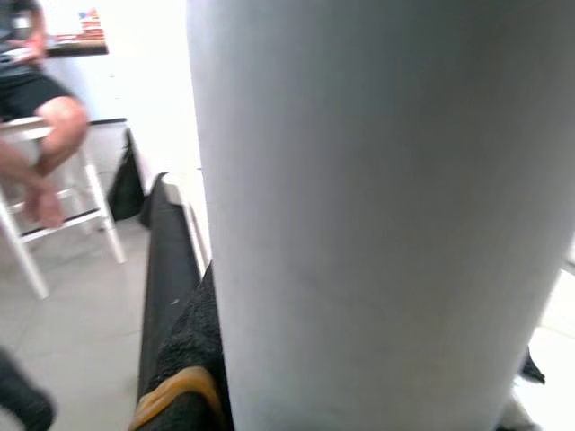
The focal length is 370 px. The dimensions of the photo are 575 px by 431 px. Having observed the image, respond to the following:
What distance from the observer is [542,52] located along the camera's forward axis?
4.3 cm

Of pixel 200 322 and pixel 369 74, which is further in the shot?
pixel 200 322

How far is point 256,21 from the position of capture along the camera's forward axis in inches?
1.91

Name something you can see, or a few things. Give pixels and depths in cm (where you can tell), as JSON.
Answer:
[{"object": "person", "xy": [65, 115]}, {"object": "leg", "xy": [359, 224], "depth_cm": 5.1}]

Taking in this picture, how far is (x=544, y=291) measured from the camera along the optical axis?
6.0 centimetres

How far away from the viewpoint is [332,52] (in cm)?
4.6

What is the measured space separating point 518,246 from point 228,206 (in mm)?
45

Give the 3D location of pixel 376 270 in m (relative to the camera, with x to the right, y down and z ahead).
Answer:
(0.013, 0.008, 0.052)

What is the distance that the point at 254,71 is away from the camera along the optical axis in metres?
0.05

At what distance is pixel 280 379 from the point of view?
0.06 meters

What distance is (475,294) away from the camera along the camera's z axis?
54 millimetres

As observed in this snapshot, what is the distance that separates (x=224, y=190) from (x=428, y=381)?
0.153 feet

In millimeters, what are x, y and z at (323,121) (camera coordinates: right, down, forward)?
(5, -12, 48)

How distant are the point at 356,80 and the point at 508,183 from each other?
0.082 ft

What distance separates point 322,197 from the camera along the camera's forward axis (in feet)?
0.17

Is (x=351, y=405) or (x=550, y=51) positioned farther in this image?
(x=351, y=405)
